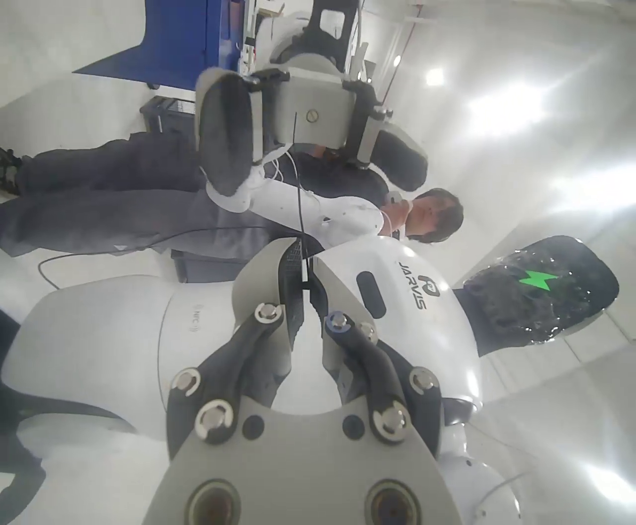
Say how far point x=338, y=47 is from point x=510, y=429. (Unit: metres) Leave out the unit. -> 5.870
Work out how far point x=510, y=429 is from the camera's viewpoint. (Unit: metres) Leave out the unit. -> 3.802
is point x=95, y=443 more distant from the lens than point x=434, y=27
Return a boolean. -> False
